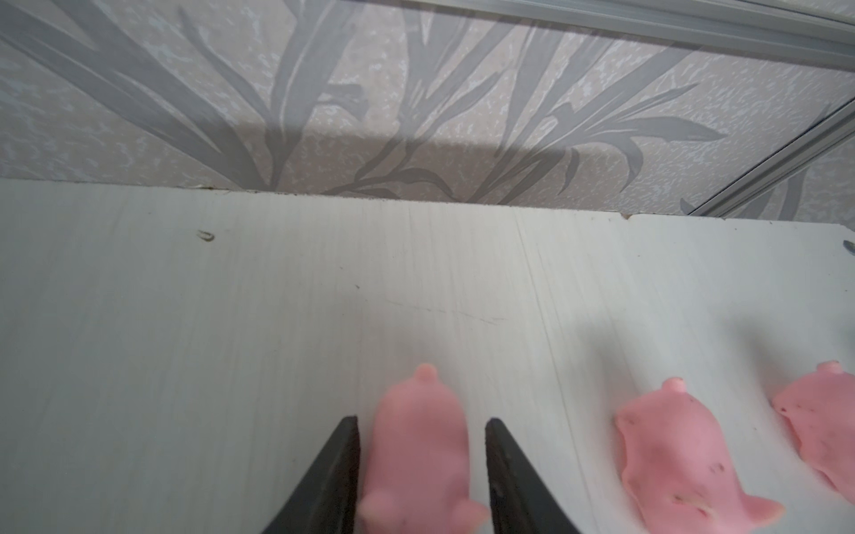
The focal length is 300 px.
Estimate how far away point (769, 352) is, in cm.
15.0
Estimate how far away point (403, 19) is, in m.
0.253
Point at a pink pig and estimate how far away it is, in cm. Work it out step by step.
Pixel: (678, 477)
Opposite edges: (640, 509), (725, 444)
Size in pixels = √((725 - 640)² + (509 - 444)²) = 107 px
Real size ≈ 3.4 cm
Depth = focal length · real size / size in pixels = 300 · 3.4 / 107 = 9.5 cm
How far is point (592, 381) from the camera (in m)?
0.126
